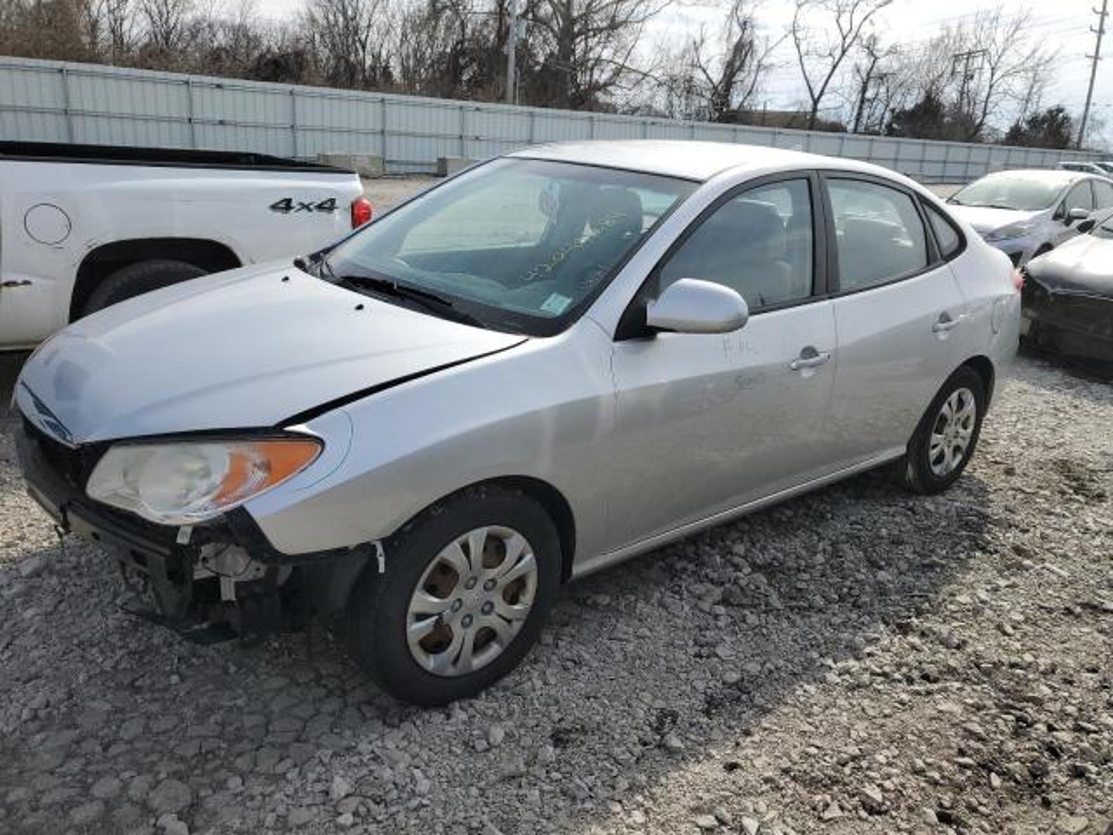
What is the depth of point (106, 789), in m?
2.482
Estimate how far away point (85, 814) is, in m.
2.395
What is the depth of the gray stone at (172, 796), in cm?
246.7
